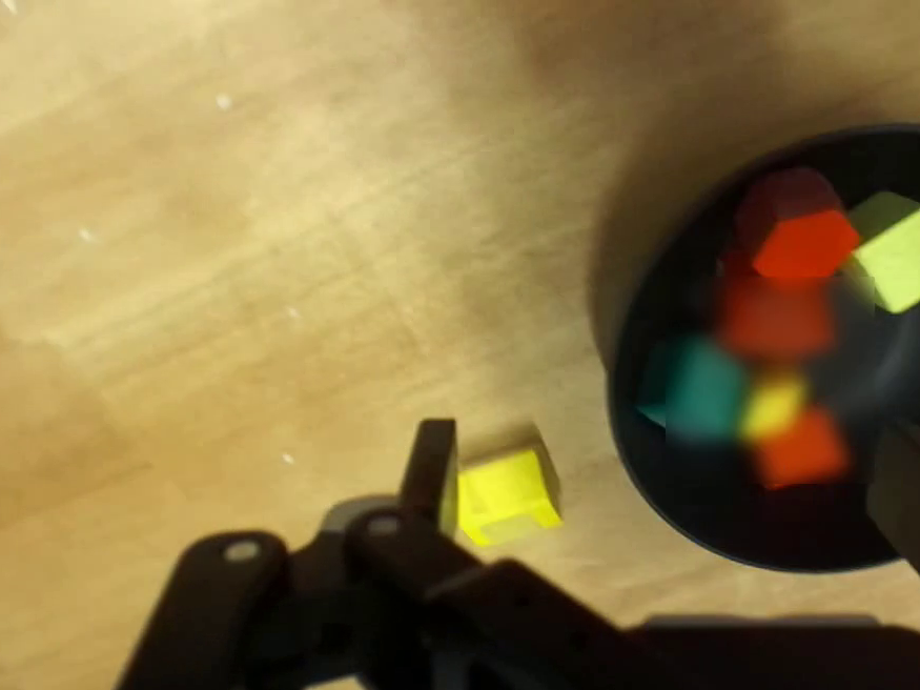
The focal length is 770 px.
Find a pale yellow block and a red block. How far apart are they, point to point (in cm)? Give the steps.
Pale yellow block: pixel (902, 266), depth ≈ 27.7 cm
Red block: pixel (795, 229), depth ≈ 26.9 cm
Gap in the image plane ≈ 4.3 cm
Depth gap = 27.7 - 26.9 = 0.8 cm
Straight-line distance = sqrt(gap in the image plane^2 + depth gap^2) = sqrt(4.3^2 + 0.8^2) = 4.4 cm
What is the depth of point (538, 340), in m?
0.337
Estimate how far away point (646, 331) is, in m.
0.311
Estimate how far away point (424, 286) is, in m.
0.328
